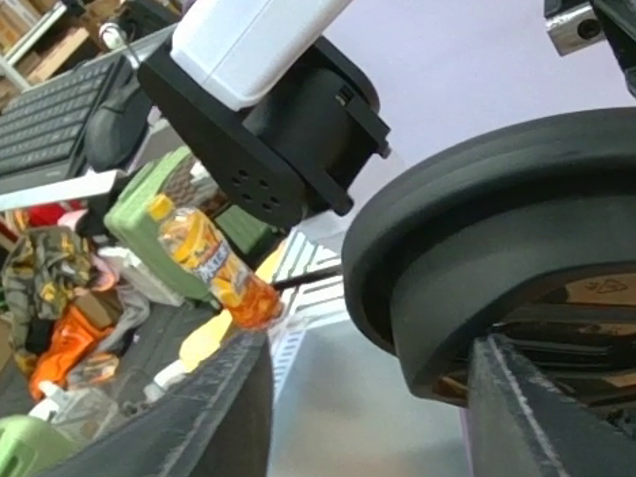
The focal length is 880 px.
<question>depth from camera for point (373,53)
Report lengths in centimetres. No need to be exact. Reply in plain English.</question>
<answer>The distance from the camera to point (373,53) is 82 cm.</answer>
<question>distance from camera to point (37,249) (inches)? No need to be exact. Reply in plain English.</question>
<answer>Point (37,249) appears at a camera distance of 134 in.</answer>
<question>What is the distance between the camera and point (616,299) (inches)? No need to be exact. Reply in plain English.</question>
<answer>From where the picture was taken, point (616,299) is about 5 in away.</answer>
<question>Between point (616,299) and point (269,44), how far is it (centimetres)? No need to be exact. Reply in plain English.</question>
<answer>Measured in 3D, the distance from point (269,44) to point (616,299) is 31 cm.</answer>
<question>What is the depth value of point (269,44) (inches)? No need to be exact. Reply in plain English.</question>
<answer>From the lens, point (269,44) is about 17 in away.</answer>
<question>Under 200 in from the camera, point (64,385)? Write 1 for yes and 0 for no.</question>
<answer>1</answer>
